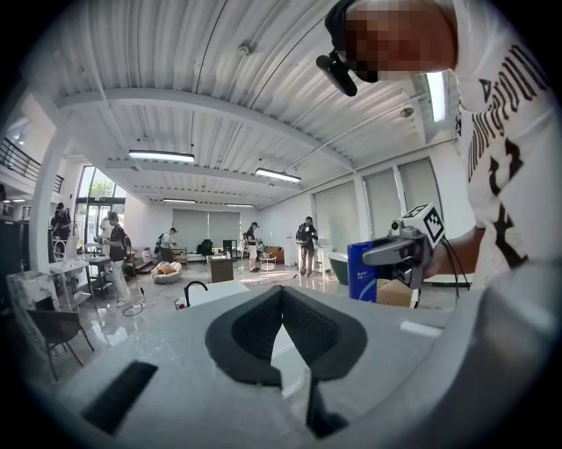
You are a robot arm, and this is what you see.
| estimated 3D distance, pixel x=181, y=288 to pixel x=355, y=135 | 491.4 centimeters |
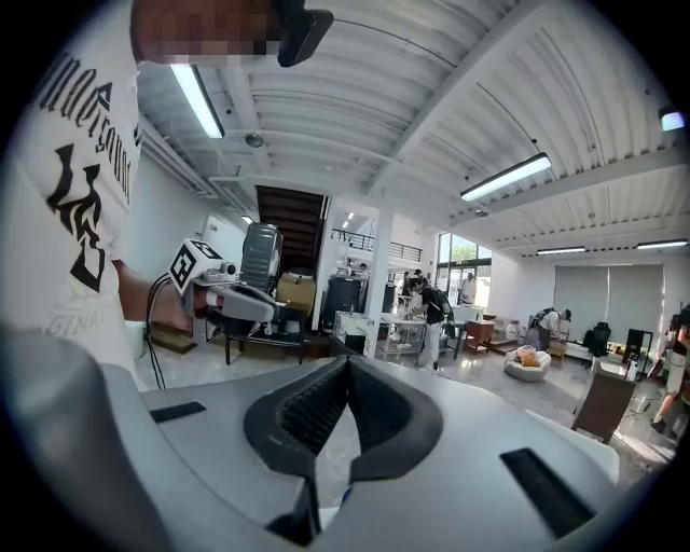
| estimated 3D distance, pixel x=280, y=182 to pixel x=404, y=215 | 218.2 centimeters |
